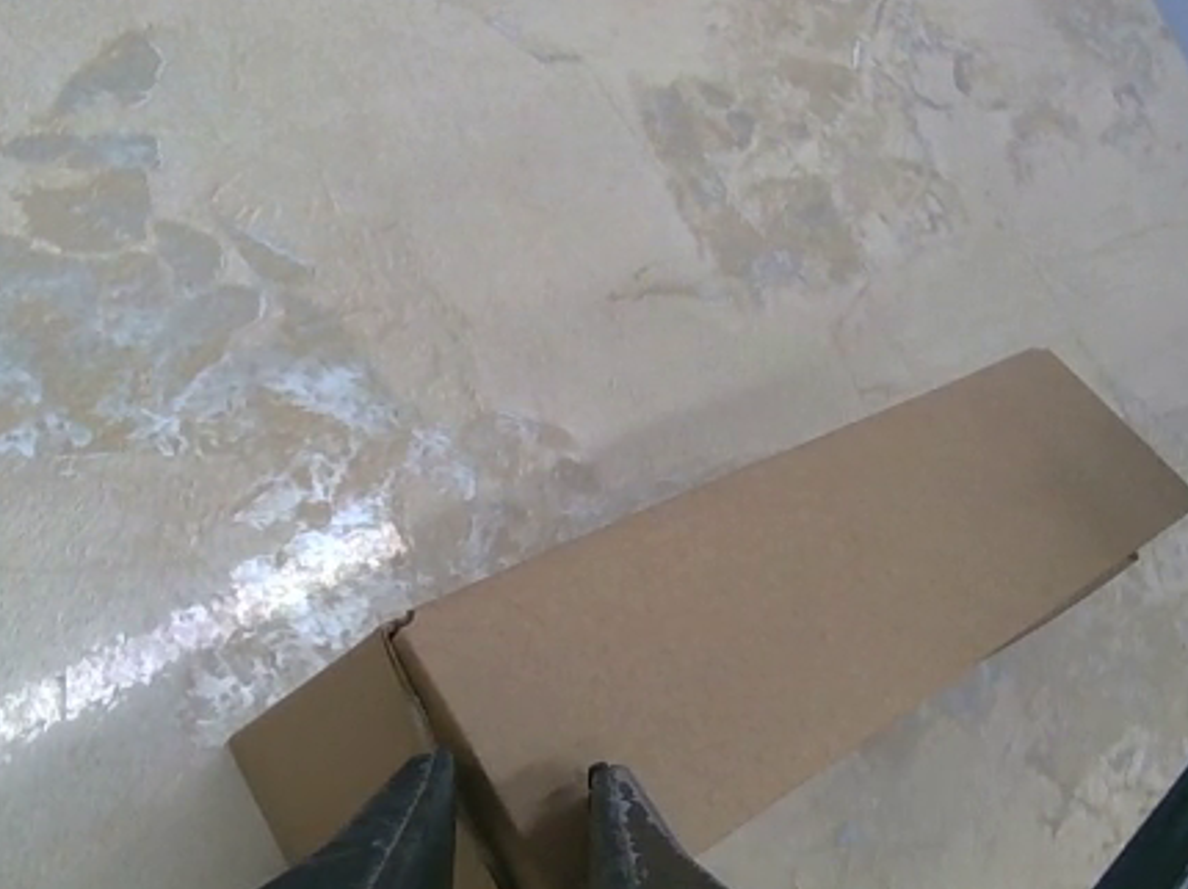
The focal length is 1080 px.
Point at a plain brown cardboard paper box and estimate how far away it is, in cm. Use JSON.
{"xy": [716, 641], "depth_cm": 17.2}
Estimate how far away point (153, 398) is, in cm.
23.6
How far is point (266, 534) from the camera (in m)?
0.24
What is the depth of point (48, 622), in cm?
21.3
